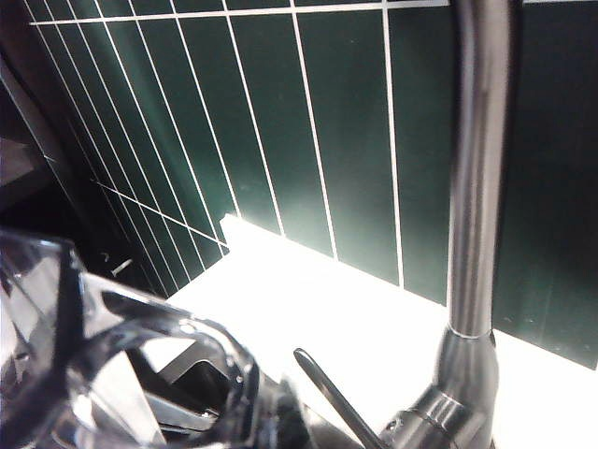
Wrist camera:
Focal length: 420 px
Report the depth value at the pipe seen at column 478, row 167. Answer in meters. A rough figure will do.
I'd say 0.17 meters.
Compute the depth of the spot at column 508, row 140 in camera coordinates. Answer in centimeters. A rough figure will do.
The spot at column 508, row 140 sits about 17 centimeters away.
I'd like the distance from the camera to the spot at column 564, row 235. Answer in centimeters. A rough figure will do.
26 centimeters or so.
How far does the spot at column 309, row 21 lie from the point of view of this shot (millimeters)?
Roughly 300 millimeters from the viewpoint.
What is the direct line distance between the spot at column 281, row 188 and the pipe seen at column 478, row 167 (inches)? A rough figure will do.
I'd say 11 inches.
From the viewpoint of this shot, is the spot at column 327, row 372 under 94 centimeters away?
Yes
